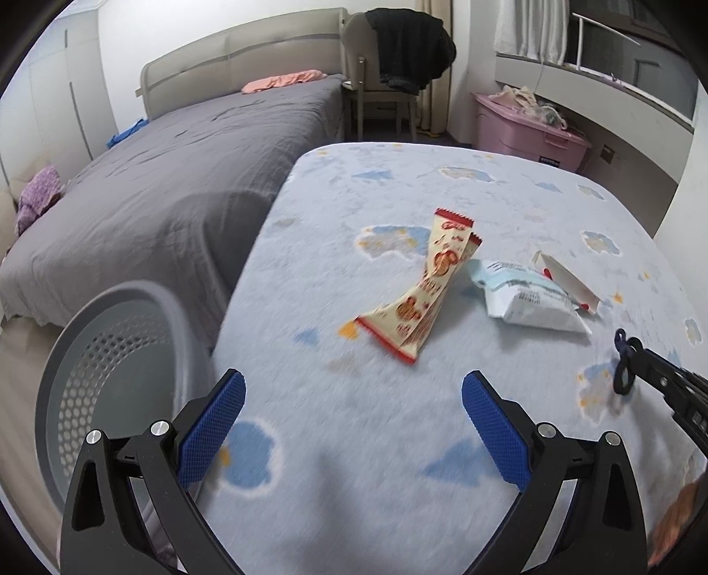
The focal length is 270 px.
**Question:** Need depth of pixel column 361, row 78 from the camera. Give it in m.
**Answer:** 1.097 m

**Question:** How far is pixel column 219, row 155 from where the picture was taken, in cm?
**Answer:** 36.8 cm

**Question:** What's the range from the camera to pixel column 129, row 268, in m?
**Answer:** 0.302 m

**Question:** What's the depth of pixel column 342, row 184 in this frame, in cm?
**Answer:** 33.4 cm

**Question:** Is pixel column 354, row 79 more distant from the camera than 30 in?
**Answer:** Yes

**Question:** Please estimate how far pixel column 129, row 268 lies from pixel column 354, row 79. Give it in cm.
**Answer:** 142.3 cm

